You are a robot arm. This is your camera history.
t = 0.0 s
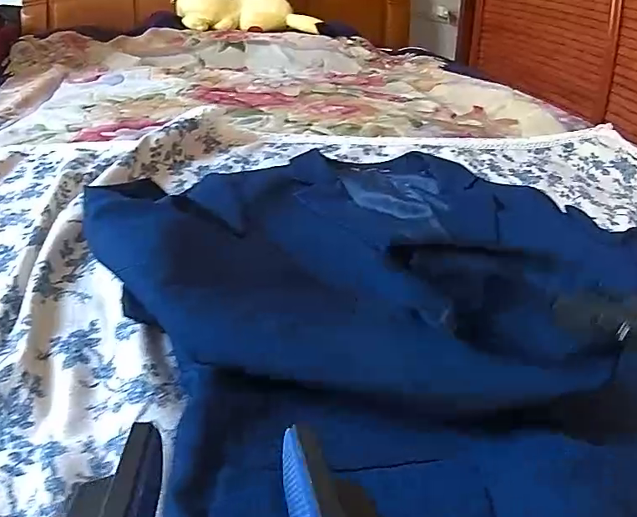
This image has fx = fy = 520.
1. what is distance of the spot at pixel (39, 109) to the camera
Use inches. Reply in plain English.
Somewhere near 33.2 inches.
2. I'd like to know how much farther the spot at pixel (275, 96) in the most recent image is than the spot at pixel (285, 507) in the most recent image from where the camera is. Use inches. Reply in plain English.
By about 33.2 inches.
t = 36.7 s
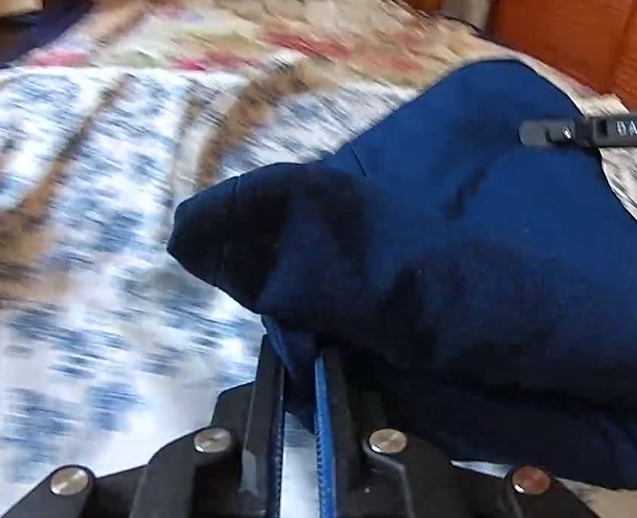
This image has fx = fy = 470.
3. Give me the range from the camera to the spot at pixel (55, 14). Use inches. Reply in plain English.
Maybe 36.6 inches.
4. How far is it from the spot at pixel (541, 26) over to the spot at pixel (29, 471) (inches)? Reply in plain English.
The distance is about 70.7 inches.
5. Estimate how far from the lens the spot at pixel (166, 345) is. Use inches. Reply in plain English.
It's roughly 10.6 inches from the lens.
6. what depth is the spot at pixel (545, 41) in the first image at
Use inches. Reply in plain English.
Around 52.5 inches.
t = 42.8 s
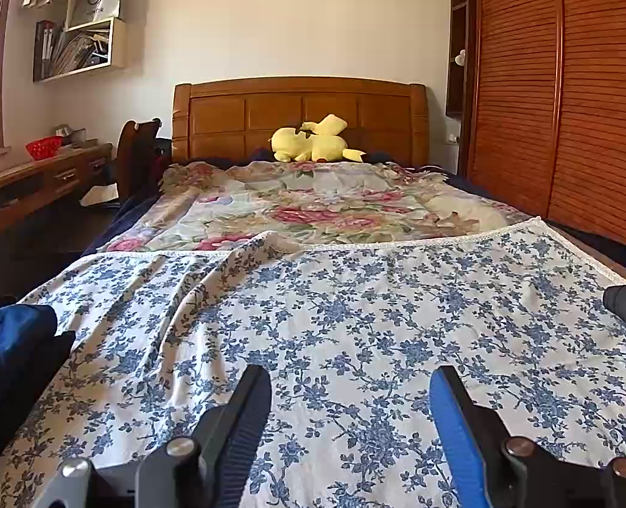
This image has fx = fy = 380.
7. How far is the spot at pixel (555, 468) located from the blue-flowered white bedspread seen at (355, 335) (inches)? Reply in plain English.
About 20.4 inches, straight-line.
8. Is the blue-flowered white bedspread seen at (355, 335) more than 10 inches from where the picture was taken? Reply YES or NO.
YES
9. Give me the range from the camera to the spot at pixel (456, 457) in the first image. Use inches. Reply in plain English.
9.3 inches or so.
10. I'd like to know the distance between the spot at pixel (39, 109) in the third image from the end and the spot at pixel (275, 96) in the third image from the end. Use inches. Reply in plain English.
My estimate is 18.8 inches.
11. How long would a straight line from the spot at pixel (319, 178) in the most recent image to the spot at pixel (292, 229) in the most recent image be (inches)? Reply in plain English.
Around 26.3 inches, point to point.
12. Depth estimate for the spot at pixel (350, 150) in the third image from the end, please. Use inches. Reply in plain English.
It's about 28.5 inches away.
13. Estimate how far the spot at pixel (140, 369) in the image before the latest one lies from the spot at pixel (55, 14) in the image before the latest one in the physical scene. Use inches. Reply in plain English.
Roughly 44.2 inches in a straight line.
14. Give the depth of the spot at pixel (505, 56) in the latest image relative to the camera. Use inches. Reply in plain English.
Approximately 53.5 inches.
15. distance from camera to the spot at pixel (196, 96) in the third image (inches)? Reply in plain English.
About 75.0 inches.
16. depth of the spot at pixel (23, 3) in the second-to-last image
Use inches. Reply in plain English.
The depth is 43.7 inches.
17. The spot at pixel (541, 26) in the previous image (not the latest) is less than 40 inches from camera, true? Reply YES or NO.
NO
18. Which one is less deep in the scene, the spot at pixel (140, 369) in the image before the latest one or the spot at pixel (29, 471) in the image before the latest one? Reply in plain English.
The nearer one is the spot at pixel (29, 471) in the image before the latest one.
